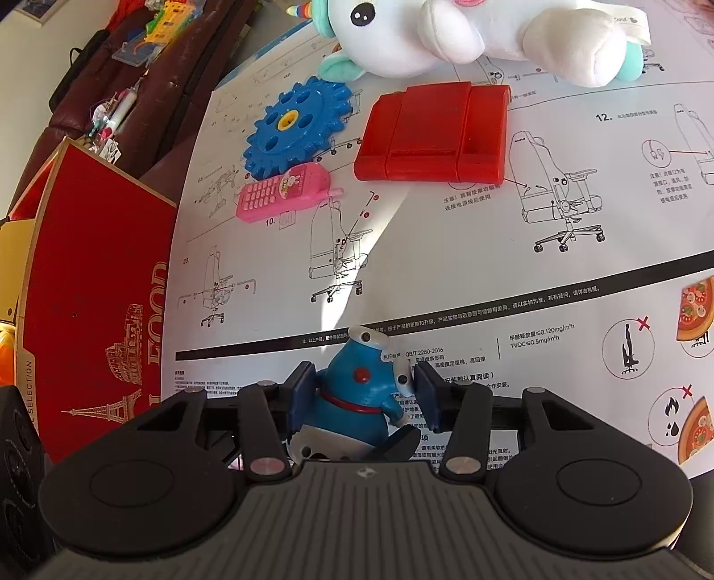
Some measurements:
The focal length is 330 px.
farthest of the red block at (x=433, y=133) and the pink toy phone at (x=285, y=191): The pink toy phone
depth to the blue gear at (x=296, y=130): 259 mm
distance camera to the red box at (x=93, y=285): 231 mm
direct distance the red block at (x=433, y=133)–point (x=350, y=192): 73 mm
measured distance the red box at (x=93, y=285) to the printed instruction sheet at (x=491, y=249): 325 mm
